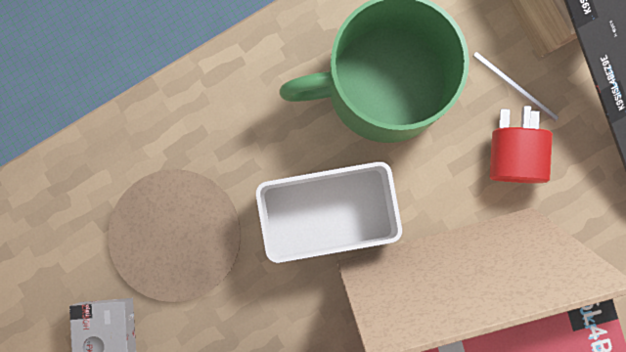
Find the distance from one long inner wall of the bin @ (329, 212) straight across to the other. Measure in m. 0.051 meters
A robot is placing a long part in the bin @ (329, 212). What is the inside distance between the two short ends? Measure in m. 0.089 meters
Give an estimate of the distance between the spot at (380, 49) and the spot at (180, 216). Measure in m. 0.196 meters
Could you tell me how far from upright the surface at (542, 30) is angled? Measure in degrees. 0 deg
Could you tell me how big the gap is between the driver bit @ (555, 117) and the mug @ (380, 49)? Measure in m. 0.022 meters
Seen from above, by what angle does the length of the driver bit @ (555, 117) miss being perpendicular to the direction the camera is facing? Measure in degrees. 39 deg
